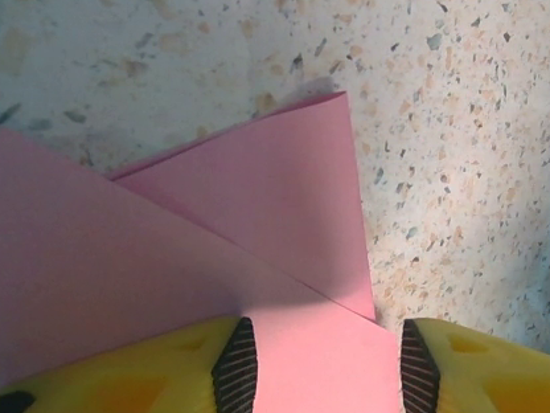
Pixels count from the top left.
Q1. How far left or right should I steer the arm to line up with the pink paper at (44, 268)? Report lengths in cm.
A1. 3.8 cm left

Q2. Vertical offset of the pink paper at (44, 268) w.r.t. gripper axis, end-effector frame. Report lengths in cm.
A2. 2.8 cm up

